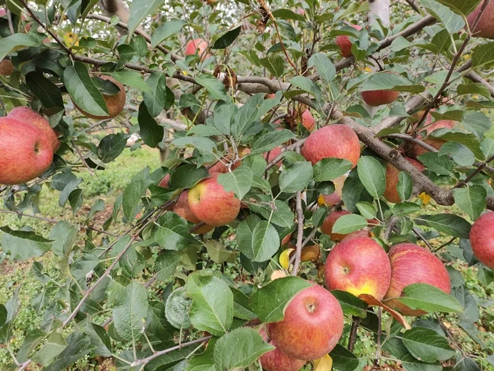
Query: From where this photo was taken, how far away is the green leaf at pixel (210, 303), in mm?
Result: 424 millimeters
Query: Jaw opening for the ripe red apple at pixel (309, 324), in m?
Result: 0.079 meters
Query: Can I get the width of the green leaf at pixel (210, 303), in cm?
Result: 4.7 centimeters
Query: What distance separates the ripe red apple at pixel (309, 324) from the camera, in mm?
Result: 422 millimeters
